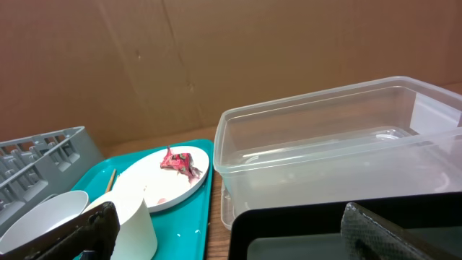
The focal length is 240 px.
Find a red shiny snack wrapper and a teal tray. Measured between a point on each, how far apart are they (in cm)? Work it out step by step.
Red shiny snack wrapper: at (177, 162), depth ~ 42.6 cm
Teal tray: at (180, 222), depth ~ 34.8 cm
Difference across the image ~ 8.2 cm
Depth difference = 42.6 - 34.8 = 7.8 cm
Distance = sqrt(difference across the image**2 + depth difference**2) = sqrt(8.2**2 + 7.8**2) = 11.3 cm
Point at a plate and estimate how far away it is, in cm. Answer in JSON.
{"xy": [166, 185], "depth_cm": 43.7}
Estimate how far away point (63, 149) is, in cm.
49.8
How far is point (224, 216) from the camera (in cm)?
34.1
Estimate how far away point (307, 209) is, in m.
0.271
